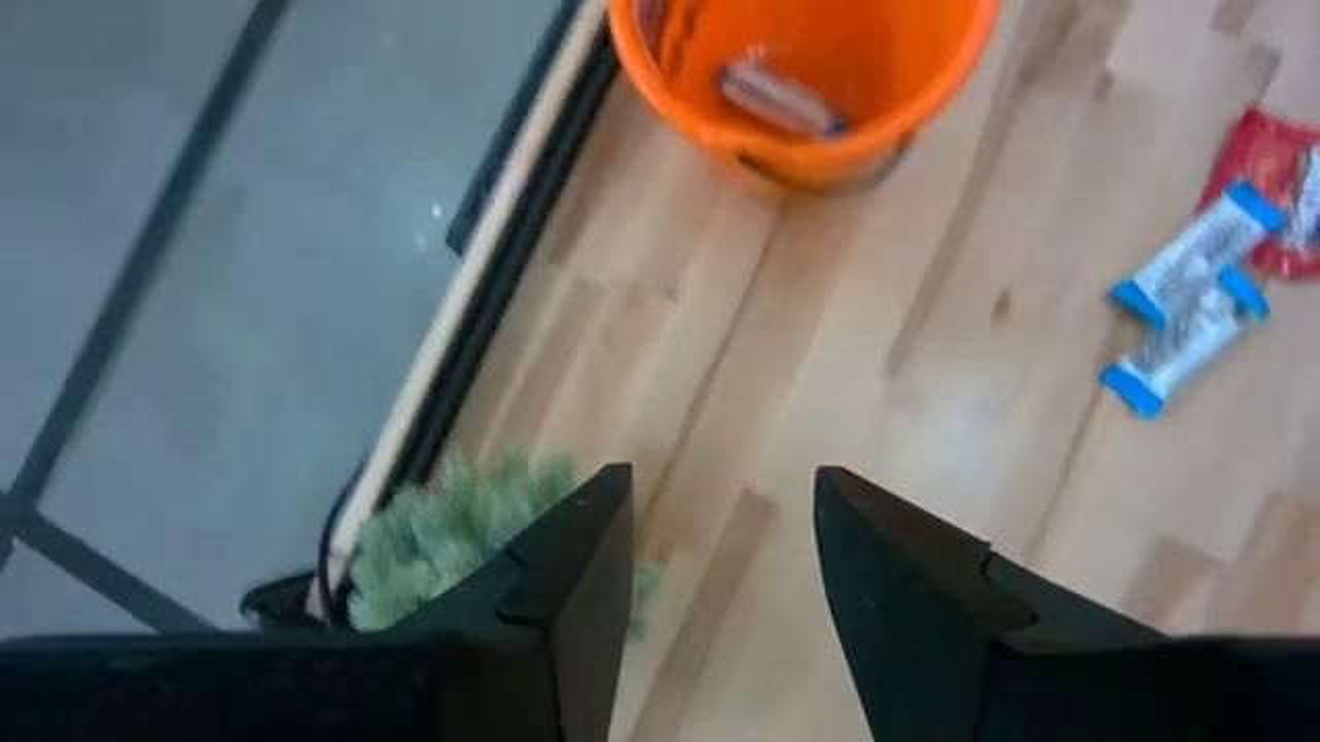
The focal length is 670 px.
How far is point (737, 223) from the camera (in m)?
0.418
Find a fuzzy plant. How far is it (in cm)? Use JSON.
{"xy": [446, 524], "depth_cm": 30.5}
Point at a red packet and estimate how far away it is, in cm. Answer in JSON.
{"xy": [1263, 155], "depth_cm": 37.6}
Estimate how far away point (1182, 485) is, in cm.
37.7
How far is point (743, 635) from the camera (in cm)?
40.2
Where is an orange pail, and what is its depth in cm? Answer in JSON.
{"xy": [881, 54], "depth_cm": 37.8}
